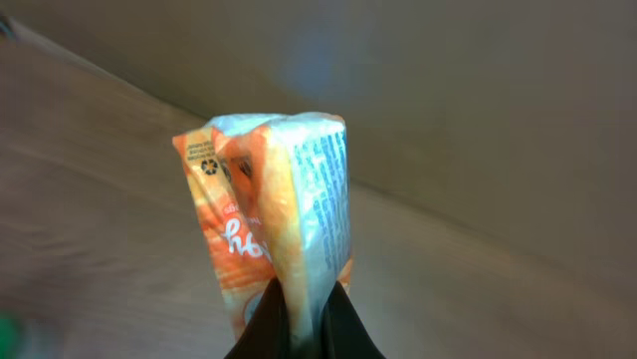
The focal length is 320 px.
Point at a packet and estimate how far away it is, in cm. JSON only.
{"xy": [264, 161], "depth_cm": 6.8}
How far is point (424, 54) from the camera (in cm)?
31.8
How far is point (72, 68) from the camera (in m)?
0.536
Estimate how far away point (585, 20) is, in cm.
24.8
